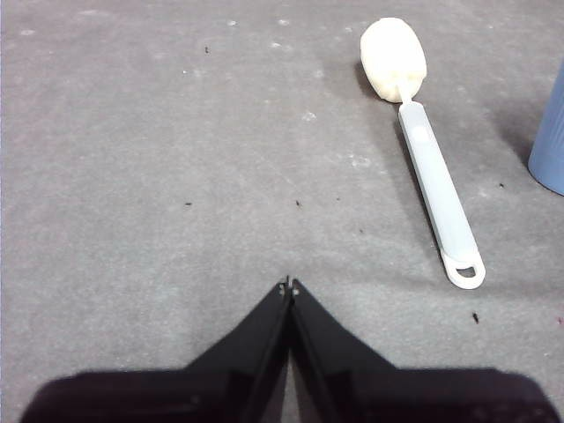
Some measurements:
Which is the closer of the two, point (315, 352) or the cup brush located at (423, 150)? point (315, 352)
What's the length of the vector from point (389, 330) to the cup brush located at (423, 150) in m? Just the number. 0.139
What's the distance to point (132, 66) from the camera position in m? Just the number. 0.404
